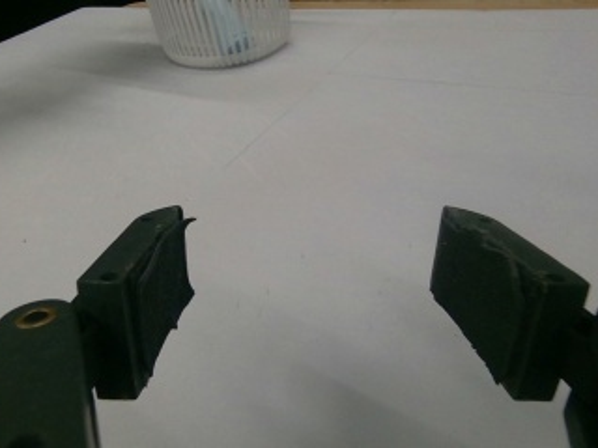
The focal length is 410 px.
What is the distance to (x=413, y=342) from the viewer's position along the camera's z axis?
14.6 centimetres

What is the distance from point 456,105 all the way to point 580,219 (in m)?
0.11

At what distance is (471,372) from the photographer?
0.447 feet

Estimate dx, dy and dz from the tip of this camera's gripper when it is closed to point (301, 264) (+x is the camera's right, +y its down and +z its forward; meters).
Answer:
(-0.002, 0.009, 0.064)

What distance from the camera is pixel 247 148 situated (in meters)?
0.25

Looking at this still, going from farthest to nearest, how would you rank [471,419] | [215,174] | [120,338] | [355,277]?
1. [215,174]
2. [355,277]
3. [471,419]
4. [120,338]

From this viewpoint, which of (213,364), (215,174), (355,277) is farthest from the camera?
(215,174)

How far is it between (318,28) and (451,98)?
18.5cm

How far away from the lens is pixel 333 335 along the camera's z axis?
0.15 m

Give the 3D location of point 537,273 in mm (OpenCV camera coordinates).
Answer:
(42, 9, 73)

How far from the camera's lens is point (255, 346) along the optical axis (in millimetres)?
150

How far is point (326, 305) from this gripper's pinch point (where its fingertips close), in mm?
54

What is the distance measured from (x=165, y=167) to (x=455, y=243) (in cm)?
19.4

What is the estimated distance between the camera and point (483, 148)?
22.3cm

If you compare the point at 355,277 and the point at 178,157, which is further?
the point at 178,157

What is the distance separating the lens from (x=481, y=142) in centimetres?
22.7

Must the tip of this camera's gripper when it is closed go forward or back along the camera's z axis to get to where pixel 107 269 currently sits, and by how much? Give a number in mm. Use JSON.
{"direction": "back", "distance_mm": 42}

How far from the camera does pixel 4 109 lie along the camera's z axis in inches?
13.65

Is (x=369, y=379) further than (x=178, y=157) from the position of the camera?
No

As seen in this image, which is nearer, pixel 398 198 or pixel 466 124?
pixel 398 198

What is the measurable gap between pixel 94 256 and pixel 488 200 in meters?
0.19

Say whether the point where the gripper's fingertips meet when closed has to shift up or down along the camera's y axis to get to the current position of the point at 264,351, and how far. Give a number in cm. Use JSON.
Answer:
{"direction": "down", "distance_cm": 3.8}

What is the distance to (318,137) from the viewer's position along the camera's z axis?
0.817 ft

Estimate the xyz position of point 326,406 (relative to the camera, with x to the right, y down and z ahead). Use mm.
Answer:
(9, 59, 132)

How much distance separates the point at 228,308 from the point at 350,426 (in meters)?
0.06

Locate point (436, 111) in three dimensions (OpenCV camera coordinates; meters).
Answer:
(0.084, -0.070, 0.255)
